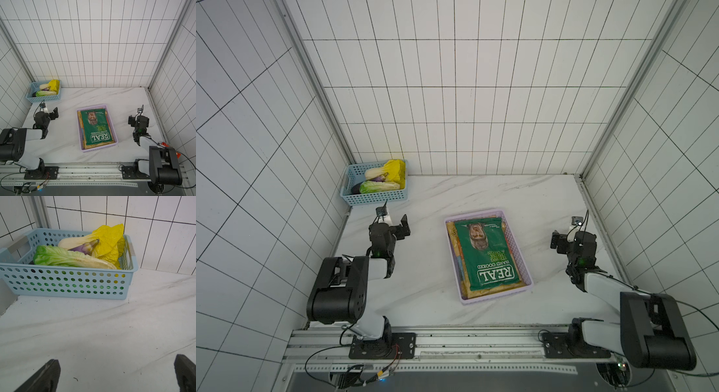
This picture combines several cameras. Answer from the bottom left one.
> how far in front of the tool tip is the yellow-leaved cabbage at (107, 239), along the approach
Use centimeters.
30.0 cm
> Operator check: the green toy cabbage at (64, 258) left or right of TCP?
Left
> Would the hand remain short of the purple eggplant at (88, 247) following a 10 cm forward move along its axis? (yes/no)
Yes
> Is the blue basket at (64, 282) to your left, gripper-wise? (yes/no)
Yes
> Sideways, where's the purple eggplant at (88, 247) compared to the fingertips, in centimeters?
5.2 cm left
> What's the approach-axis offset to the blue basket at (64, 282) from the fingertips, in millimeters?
170 mm
